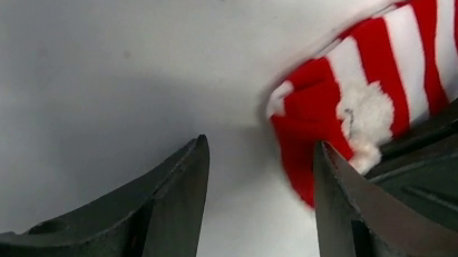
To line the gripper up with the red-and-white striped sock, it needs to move 5.6 cm to the right.
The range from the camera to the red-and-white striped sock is 19.0 cm.
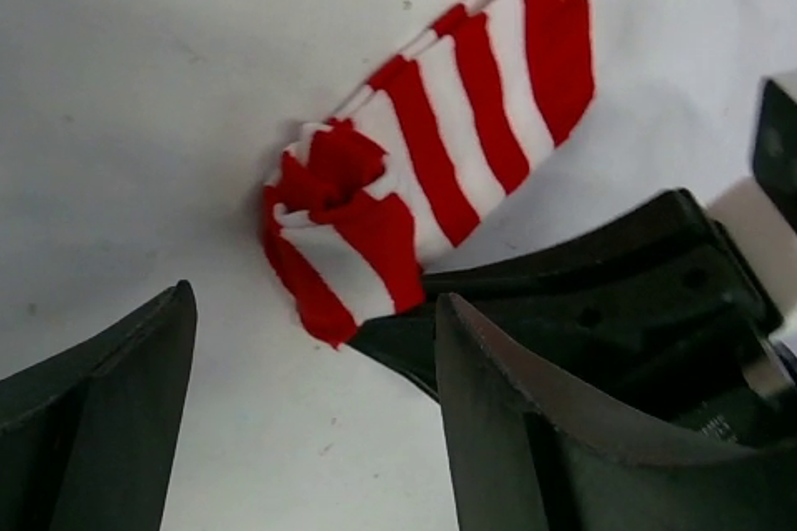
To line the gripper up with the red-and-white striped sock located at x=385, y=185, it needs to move 1.9 cm to the right.
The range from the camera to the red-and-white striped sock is 20.1 cm.
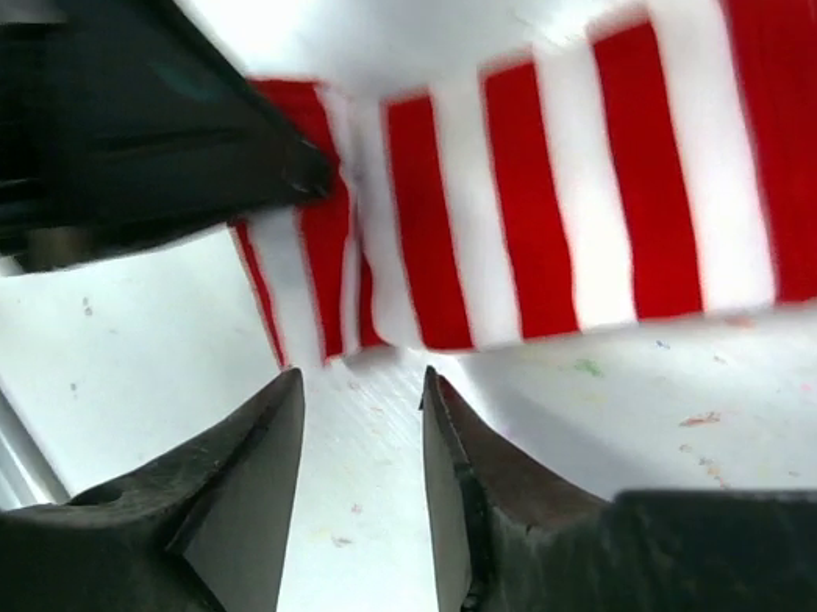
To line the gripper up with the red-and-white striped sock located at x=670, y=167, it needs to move 7.9 cm to the right.
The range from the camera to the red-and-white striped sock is 15.7 cm.
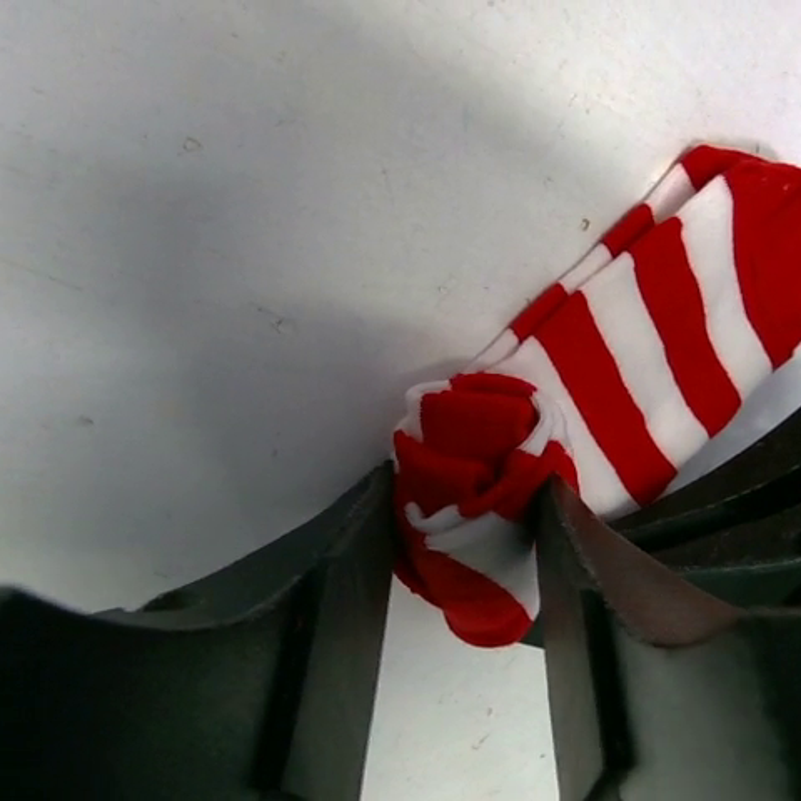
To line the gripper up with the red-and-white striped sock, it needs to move 4.4 cm to the right.
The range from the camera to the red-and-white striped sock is 17.8 cm.
